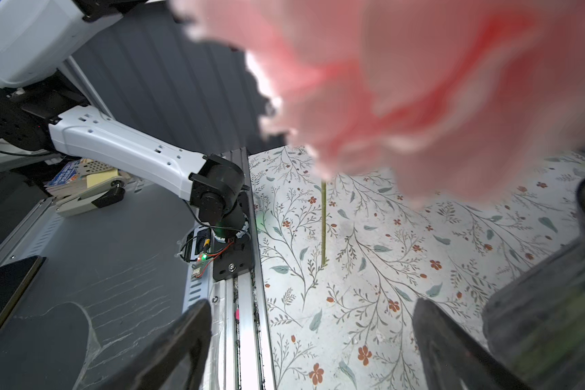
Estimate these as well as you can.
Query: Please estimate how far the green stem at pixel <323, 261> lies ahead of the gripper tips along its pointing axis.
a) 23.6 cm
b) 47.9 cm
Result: a
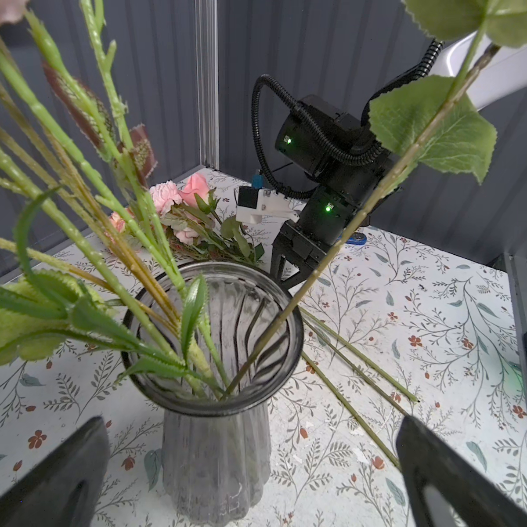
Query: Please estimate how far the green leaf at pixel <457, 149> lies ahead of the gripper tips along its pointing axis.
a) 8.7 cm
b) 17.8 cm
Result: a
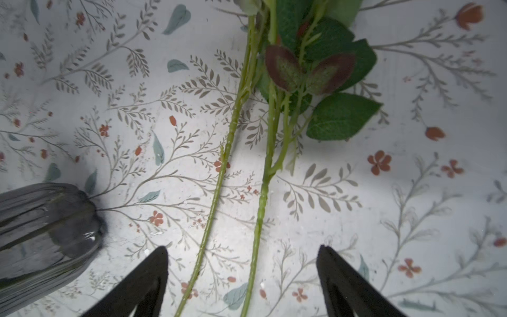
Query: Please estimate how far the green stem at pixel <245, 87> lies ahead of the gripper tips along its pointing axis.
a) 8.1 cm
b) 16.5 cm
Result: a
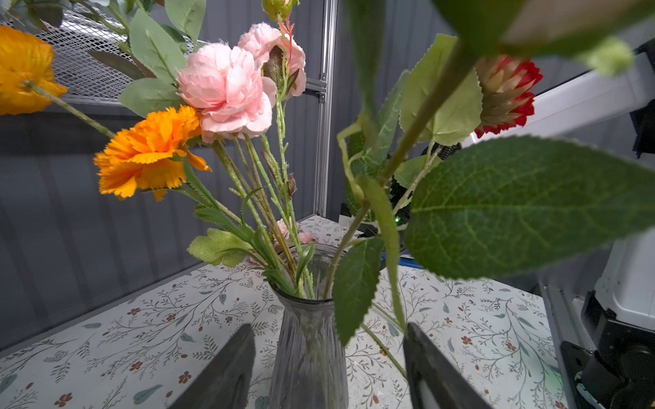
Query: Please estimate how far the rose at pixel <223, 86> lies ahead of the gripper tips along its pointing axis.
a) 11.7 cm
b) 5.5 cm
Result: a
